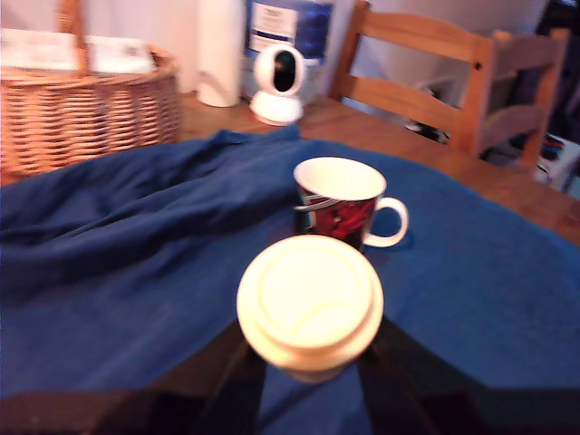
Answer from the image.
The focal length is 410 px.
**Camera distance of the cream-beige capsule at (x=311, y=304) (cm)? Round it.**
9 centimetres.

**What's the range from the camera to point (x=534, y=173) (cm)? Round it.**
93 centimetres.

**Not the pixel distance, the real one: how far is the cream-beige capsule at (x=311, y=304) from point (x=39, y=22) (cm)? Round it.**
59 centimetres.

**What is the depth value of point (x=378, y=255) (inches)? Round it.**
16 inches.

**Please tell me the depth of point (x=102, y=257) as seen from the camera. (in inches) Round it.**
12 inches.

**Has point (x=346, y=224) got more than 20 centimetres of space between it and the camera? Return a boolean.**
True

